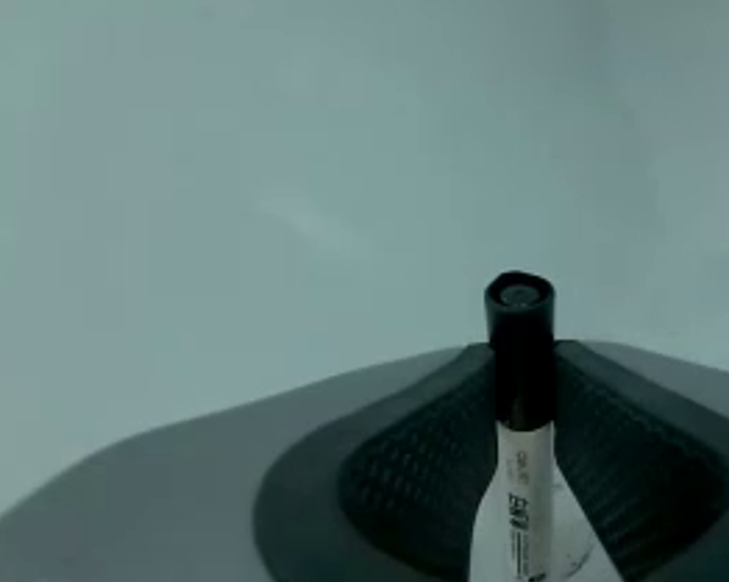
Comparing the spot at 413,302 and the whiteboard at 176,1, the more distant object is the spot at 413,302.
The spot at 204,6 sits 0.098 m from the camera.
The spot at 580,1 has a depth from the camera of 0.103 m.
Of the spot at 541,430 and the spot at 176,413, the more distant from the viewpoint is the spot at 176,413.
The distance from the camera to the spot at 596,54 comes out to 0.110 m.
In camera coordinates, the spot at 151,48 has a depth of 0.102 m.
